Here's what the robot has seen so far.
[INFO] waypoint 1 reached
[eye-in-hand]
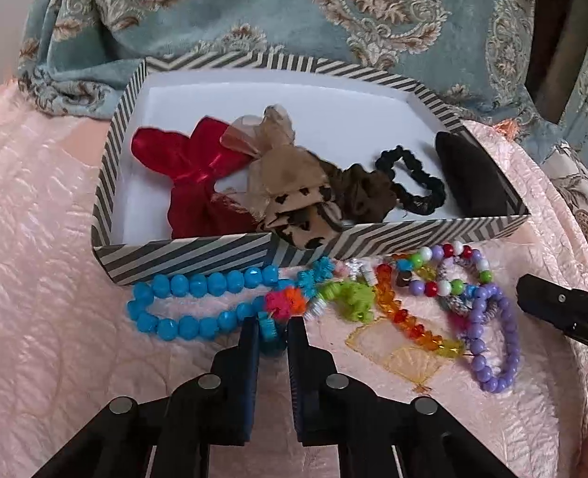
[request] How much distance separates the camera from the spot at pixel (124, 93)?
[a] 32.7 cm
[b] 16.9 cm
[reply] b
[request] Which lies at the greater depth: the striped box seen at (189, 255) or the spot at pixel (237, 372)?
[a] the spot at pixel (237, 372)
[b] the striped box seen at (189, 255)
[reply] b
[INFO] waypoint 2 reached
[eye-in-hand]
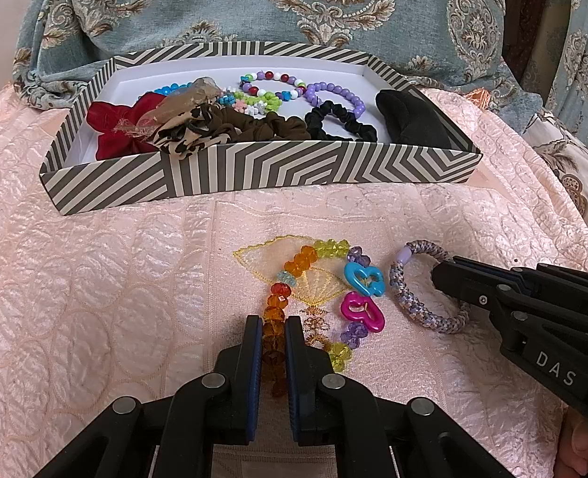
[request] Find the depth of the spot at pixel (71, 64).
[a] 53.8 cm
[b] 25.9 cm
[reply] b
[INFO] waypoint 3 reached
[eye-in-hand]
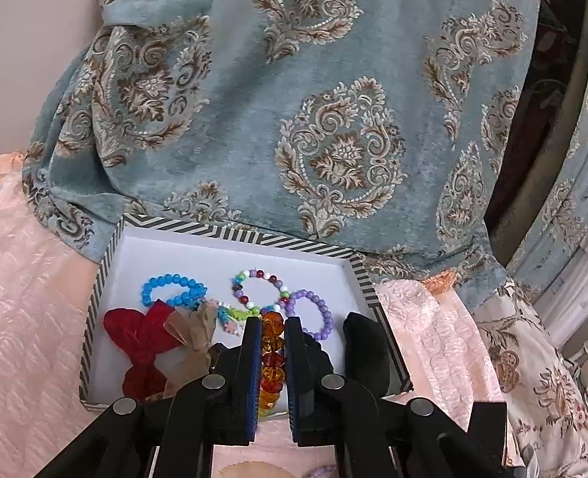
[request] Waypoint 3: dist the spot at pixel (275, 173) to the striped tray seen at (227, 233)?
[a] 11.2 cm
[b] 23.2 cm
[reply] a
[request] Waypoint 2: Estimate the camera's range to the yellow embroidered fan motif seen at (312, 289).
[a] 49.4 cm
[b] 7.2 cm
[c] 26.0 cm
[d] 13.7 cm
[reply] d
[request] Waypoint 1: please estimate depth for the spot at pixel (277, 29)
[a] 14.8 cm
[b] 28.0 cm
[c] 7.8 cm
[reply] b
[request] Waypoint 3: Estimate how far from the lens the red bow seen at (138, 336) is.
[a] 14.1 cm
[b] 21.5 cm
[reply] b
